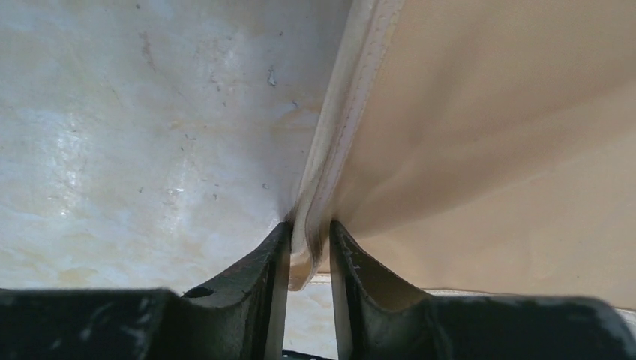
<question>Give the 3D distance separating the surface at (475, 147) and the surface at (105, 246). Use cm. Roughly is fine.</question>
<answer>17</answer>
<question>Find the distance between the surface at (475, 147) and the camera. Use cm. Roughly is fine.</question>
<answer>12</answer>
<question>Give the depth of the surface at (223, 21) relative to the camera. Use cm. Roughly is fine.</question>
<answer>9</answer>
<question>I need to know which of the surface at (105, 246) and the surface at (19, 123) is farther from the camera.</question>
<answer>surface at (105, 246)</answer>
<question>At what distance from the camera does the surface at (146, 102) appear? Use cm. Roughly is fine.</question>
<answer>11</answer>
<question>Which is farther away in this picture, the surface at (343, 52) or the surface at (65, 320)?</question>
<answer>surface at (343, 52)</answer>
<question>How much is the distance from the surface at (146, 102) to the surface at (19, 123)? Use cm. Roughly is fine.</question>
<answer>5</answer>
